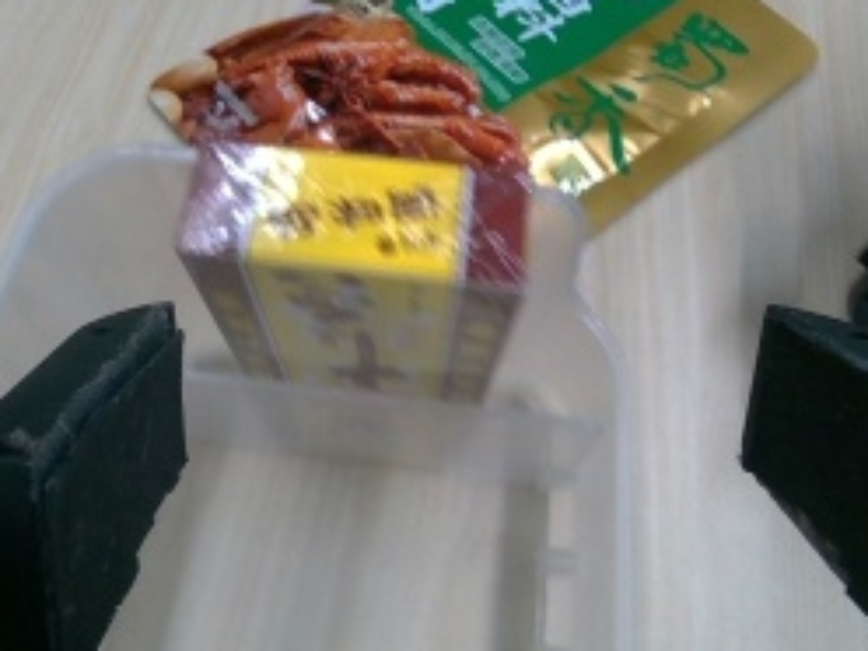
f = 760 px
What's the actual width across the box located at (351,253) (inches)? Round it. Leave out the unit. 2
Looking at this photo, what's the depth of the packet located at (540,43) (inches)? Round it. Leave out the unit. 12
